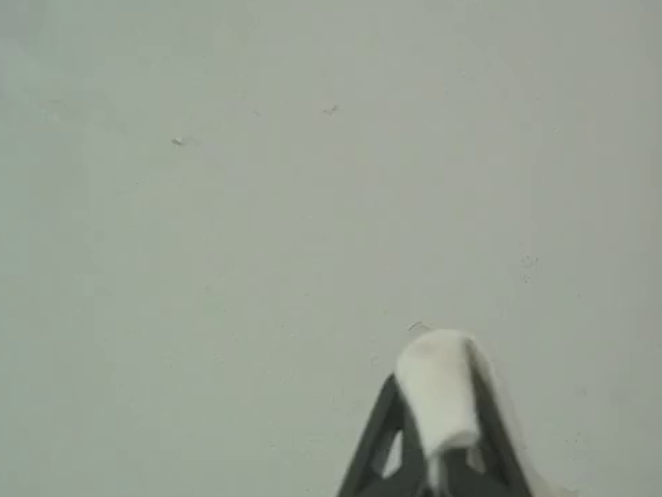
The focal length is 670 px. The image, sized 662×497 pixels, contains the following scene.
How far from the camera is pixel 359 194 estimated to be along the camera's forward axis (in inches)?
13.87

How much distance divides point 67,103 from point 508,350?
9.68 inches

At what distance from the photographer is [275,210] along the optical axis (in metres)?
0.349

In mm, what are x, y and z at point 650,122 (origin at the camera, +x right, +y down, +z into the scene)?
(181, -74, 368)

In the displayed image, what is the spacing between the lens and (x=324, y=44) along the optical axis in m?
0.372

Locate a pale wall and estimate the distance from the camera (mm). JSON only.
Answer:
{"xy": [2, 89], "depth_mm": 361}

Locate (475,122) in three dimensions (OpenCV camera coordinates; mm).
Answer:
(78, -68, 364)

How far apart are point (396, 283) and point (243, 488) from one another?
0.404 ft

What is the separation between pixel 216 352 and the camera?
331 millimetres

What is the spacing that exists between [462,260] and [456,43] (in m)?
0.121

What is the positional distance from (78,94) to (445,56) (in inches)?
7.25

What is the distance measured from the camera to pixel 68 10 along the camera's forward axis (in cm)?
37.3

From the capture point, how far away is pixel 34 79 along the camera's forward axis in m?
0.361

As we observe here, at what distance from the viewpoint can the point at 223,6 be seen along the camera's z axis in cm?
37.5

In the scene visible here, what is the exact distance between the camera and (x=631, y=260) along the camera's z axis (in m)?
0.347
